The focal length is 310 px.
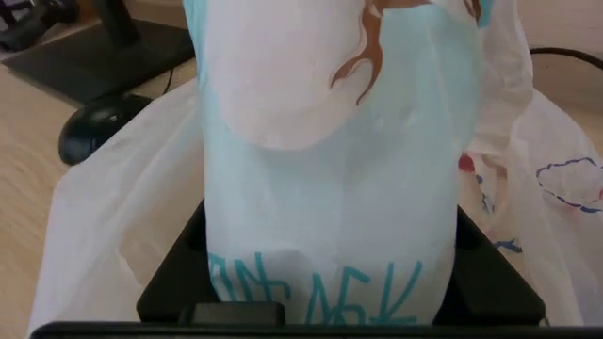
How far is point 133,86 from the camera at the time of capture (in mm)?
362

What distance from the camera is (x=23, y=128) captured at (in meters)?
0.327

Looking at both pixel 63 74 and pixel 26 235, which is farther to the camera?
pixel 63 74

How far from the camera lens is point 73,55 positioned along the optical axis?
1.382 feet

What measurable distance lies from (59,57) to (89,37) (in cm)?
6.0

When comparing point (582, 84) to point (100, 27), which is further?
point (100, 27)

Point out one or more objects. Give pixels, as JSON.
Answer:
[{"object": "bag", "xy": [108, 221]}, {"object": "pack", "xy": [325, 179]}]

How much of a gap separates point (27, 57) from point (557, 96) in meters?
0.639

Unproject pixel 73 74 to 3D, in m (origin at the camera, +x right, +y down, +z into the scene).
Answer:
(-0.282, -0.119, 0.382)

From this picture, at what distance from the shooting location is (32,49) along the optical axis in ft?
1.458

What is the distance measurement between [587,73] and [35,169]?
538 millimetres

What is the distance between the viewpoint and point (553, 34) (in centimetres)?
34.5

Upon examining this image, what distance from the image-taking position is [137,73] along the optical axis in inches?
14.59

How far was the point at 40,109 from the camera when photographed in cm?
35.0

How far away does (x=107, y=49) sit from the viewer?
423 millimetres

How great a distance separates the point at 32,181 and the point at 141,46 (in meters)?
0.236

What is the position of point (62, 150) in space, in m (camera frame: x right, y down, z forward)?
(-0.198, -0.017, 0.256)

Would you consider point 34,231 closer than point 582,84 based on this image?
Yes
